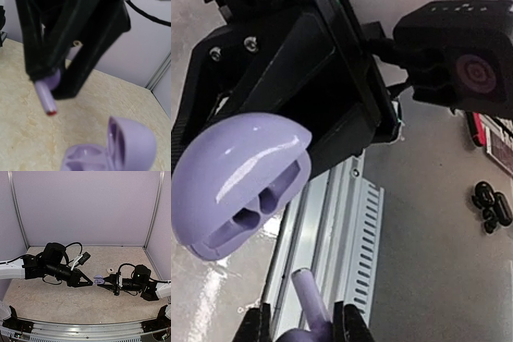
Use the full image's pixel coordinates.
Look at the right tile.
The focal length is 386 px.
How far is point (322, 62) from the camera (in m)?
0.138
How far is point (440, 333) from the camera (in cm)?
42.9
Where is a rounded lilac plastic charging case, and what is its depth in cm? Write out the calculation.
Location: (237, 183)
Edges: (174, 232), (293, 122)
Apparent size = sqrt((293 - 174)^2 + (232 - 122)^2) = 162 px
Actual size ≈ 4.2 cm
Distance from the camera = focal length * actual size / apparent size = 386 * 4.2 / 162 = 10.0 cm
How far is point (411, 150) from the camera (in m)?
0.573
